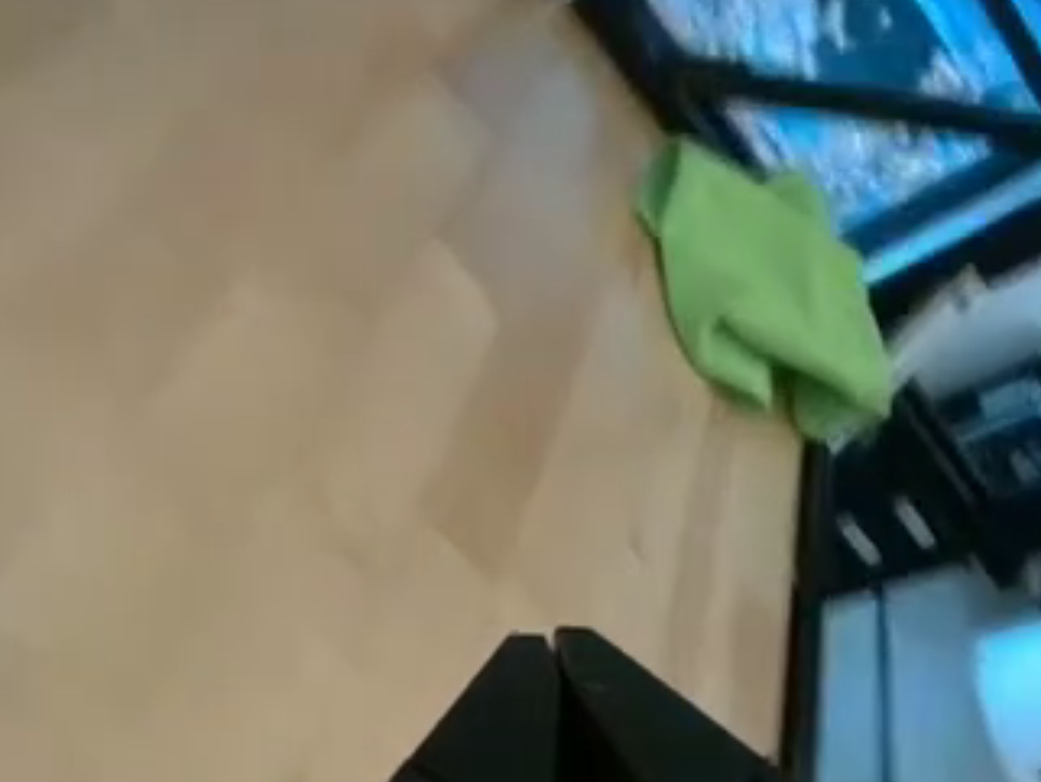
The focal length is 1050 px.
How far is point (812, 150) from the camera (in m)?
0.755
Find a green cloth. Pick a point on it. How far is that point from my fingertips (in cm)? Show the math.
Where the fingertips would meet: at (522, 678), depth ≈ 11.0 cm
Green cloth: at (773, 316), depth ≈ 64.9 cm
Forward = object depth - fingertip depth = 64.9 - 11.0 = 53.9 cm
Right of the fingertips ≈ 20.5 cm
Down from the fingertips ≈ -13.0 cm
Straight-line distance = √(forward² + right² + down²) = √(53.9² + 20.5² + (-13.0)²) = 59.1 cm
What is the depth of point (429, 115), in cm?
51.1
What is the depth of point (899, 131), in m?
0.709
